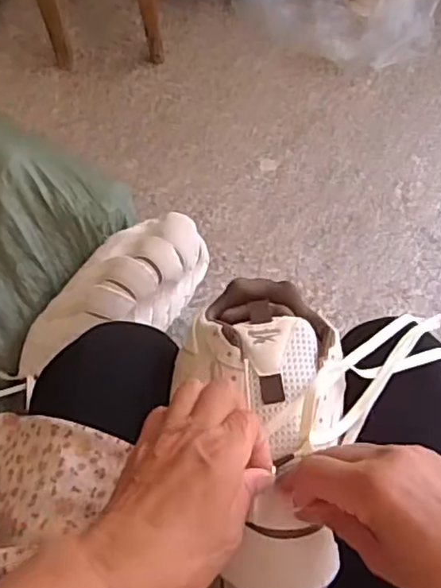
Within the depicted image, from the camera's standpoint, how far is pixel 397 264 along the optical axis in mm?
1001

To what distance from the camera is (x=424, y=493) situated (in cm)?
30.7

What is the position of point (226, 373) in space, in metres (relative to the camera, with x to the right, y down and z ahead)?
(0.005, 0.053, 0.419)

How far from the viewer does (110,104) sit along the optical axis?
1.21m

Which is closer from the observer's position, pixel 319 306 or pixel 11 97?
pixel 319 306

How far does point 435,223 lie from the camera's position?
3.424 ft

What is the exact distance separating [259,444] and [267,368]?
60 mm

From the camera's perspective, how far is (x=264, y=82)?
1.23 m

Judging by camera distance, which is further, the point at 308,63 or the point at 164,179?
the point at 308,63

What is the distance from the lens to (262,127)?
117.2cm

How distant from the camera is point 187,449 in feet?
1.09

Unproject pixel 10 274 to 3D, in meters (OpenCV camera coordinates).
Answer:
(-0.290, -0.029, 0.878)

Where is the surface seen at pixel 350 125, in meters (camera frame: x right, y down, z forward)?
(0.258, -0.335, 1.168)

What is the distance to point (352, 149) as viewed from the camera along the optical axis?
3.734ft

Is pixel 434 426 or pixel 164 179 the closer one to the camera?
pixel 434 426

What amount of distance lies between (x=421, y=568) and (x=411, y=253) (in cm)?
78.1

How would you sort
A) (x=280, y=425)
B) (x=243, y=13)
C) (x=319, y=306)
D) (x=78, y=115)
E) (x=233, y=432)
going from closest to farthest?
1. (x=233, y=432)
2. (x=280, y=425)
3. (x=319, y=306)
4. (x=78, y=115)
5. (x=243, y=13)

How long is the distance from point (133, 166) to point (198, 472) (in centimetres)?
87.2

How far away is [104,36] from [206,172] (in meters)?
0.45

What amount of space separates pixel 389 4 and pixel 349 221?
1.654 feet

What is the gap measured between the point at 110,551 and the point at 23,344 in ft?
2.03

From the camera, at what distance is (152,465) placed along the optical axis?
33.0cm

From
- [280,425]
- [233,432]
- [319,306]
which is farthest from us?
[319,306]
